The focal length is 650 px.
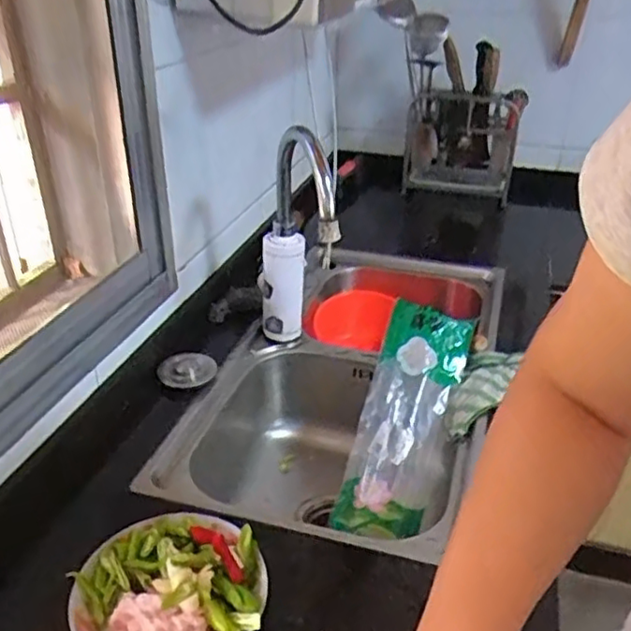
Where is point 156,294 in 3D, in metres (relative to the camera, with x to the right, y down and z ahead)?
(-0.234, -0.031, 0.958)

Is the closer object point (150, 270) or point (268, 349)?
point (150, 270)

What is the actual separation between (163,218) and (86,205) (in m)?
0.275

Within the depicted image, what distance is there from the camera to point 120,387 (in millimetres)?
860

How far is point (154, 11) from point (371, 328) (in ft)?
2.348

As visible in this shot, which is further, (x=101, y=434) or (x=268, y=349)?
(x=268, y=349)

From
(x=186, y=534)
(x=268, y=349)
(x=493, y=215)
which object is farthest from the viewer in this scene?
(x=493, y=215)

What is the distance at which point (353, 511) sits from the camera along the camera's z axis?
0.903m

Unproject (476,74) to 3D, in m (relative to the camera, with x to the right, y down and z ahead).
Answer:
(0.363, -0.545, 1.469)

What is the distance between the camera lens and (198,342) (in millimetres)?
1035

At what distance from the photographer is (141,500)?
2.618ft

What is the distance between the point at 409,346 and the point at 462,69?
806 mm

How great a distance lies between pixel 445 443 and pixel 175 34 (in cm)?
68.7

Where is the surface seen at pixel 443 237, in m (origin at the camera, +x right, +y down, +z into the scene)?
(0.319, -0.195, 1.625)

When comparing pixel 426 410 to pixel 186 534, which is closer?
pixel 186 534

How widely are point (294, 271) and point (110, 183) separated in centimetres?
31.9

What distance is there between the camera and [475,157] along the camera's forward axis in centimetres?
152.5

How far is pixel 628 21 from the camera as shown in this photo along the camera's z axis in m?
1.469

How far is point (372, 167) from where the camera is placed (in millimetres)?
1684

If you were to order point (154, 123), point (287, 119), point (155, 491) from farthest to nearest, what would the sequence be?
point (287, 119) > point (154, 123) > point (155, 491)

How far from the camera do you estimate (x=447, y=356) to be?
3.172 feet

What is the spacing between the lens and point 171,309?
99.7cm

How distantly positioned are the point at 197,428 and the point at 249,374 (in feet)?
0.537
